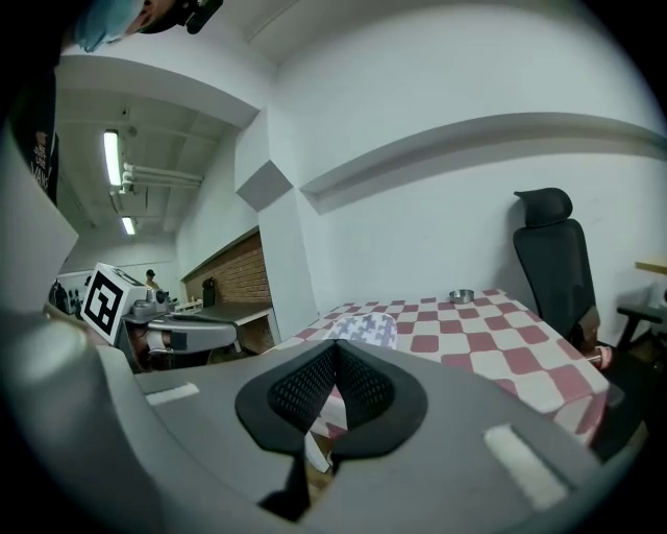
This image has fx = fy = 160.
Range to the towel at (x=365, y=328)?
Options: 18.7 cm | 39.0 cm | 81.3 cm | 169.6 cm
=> 39.0 cm
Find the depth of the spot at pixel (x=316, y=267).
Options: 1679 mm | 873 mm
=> 873 mm
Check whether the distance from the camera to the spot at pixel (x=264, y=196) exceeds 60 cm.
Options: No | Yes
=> Yes
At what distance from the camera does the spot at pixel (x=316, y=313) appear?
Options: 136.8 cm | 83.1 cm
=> 83.1 cm
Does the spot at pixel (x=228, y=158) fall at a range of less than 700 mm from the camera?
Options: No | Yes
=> No
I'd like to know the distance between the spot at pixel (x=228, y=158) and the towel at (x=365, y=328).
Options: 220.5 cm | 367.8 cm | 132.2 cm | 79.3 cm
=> 220.5 cm
